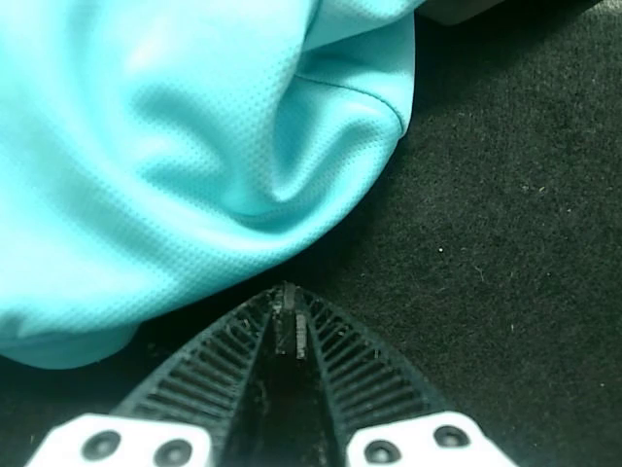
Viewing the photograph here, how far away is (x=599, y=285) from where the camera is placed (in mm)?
149

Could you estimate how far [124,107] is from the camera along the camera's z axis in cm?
11.7

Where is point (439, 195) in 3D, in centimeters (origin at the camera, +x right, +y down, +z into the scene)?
(4.6, -1.1, 15.3)

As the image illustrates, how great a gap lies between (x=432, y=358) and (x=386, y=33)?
10.3 cm

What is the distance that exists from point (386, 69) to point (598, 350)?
0.376ft

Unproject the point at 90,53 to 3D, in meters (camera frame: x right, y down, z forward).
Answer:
(-0.058, -0.047, 0.120)

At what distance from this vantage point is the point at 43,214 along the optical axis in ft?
0.394

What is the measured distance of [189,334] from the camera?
0.473ft

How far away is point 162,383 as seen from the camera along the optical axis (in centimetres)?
9.1

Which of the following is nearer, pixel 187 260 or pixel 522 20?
pixel 187 260

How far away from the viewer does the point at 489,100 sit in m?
0.158

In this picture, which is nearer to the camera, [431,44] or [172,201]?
[172,201]

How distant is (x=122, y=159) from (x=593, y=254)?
152mm

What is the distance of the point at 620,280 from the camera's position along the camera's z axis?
14.9cm

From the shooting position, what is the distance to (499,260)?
150 millimetres

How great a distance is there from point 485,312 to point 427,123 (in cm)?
6.8
